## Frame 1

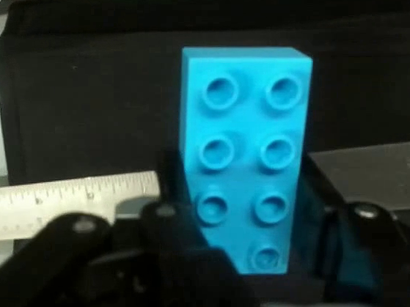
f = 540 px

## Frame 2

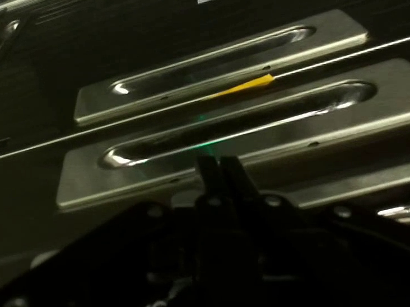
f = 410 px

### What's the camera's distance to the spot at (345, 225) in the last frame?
0.124 meters

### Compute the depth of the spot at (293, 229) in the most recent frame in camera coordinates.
0.116 meters

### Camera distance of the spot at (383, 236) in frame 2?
0.118 meters

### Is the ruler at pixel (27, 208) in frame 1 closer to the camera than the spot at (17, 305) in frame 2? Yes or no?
no

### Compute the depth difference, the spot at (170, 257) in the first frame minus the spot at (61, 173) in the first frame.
-0.158 meters

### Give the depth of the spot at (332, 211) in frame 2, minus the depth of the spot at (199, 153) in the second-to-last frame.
-0.026 meters

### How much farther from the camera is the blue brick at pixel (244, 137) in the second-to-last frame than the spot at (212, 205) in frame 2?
0.032 meters

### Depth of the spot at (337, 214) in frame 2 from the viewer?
0.127 meters

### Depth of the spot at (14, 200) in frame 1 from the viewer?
0.234 meters

